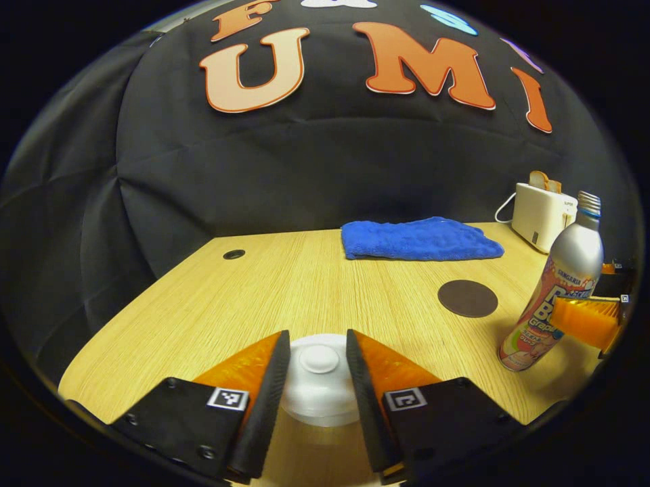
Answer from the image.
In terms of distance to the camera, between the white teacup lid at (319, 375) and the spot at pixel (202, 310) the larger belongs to the spot at pixel (202, 310).
